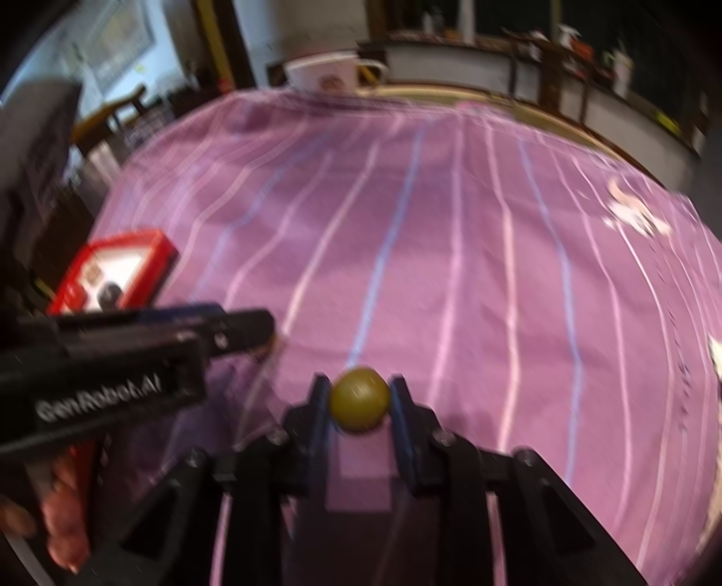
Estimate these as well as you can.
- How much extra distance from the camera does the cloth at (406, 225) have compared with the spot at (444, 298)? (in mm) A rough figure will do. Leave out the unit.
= 35
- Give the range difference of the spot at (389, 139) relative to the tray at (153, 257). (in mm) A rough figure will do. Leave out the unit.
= 88
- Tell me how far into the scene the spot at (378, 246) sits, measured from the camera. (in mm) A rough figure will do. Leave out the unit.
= 173
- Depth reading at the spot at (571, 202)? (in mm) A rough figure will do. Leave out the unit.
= 187
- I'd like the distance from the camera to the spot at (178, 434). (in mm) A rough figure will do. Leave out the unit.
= 124
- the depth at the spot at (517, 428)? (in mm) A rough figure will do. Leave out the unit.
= 108
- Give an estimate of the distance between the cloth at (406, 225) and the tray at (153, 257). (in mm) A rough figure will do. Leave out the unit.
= 195
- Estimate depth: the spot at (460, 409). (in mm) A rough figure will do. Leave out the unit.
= 117
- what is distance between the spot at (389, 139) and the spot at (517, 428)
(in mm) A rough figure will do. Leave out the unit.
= 290
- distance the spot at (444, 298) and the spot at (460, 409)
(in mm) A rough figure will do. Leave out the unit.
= 61
